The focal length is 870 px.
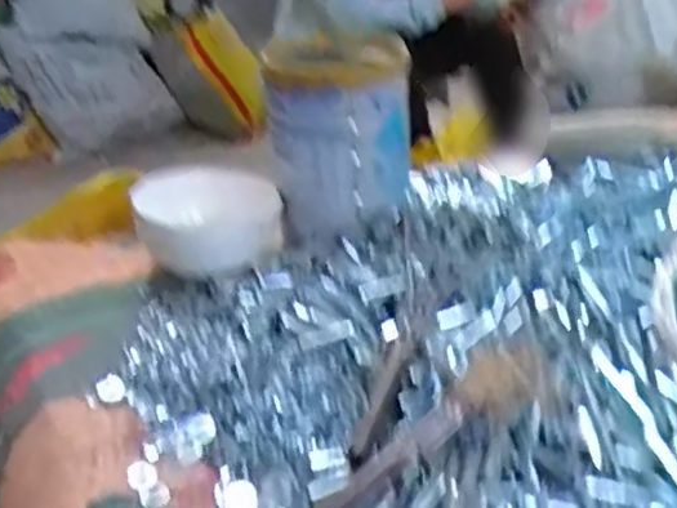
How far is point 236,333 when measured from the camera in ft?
2.191

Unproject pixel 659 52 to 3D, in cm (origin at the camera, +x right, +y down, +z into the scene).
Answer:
(66.4, -41.7, 177.1)

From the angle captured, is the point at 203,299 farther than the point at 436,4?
No

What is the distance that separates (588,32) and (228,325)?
55.93 inches

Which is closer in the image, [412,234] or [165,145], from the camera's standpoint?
[412,234]

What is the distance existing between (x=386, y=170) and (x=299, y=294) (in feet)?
0.527

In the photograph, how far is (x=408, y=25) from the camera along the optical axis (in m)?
1.788

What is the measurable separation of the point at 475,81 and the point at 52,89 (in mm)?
1177

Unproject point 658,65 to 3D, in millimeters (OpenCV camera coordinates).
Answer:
(665, -393, 1781)

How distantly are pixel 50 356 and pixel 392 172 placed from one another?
0.329 m

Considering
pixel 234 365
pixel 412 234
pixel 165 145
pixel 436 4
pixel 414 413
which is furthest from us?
pixel 165 145

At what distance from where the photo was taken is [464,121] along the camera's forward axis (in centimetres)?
165.6

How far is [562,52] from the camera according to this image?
1894 millimetres

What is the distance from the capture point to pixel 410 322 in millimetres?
622

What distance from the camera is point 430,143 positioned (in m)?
1.706

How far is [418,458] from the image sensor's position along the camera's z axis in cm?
52.2

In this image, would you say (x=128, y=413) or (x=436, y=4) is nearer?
(x=128, y=413)

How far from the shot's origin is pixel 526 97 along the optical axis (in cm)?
205.4

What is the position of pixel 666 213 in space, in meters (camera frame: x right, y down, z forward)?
(0.300, -0.037, 0.785)

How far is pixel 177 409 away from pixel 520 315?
26.1 centimetres

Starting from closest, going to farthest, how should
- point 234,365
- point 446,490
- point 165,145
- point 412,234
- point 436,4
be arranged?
point 446,490 < point 234,365 < point 412,234 < point 436,4 < point 165,145

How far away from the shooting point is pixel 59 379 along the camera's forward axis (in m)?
0.654

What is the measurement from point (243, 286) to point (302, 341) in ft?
0.367
